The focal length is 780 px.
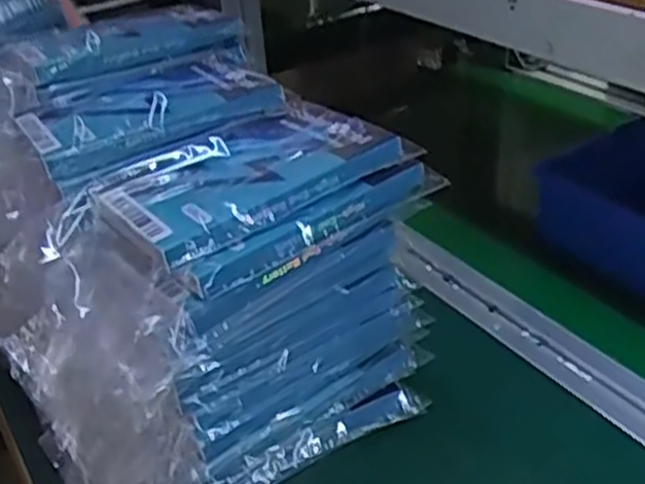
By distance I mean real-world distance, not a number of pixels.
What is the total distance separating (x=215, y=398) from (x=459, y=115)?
685mm

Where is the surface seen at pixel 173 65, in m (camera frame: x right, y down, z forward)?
(-0.089, -0.106, 0.463)

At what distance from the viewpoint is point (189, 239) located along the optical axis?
0.33 metres

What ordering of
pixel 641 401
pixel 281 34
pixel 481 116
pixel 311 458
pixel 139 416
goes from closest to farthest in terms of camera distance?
pixel 139 416 → pixel 311 458 → pixel 641 401 → pixel 281 34 → pixel 481 116

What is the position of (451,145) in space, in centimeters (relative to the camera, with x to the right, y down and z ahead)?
(16.3, -12.2, 99.8)

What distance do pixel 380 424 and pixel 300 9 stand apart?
1.741ft

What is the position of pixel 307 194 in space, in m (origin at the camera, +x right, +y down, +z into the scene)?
(-0.007, -0.022, 0.356)

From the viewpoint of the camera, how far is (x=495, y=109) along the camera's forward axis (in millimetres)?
966

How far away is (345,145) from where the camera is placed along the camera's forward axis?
1.251ft

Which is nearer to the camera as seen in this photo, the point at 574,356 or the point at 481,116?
the point at 574,356

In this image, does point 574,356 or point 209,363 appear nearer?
point 209,363

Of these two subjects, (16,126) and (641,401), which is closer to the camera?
(16,126)

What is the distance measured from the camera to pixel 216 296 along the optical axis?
33.3 centimetres

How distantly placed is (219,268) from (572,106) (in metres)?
0.68

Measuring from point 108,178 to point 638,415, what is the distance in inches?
12.96

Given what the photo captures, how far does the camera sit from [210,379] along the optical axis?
1.179 ft

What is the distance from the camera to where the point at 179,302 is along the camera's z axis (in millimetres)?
338

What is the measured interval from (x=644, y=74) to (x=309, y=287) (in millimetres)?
201

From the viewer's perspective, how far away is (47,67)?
0.42m

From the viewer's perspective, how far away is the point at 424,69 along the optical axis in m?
0.92

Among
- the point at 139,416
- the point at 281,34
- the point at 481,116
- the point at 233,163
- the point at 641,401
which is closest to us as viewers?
the point at 139,416

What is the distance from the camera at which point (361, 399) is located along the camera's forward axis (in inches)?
17.00

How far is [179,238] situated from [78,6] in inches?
20.42
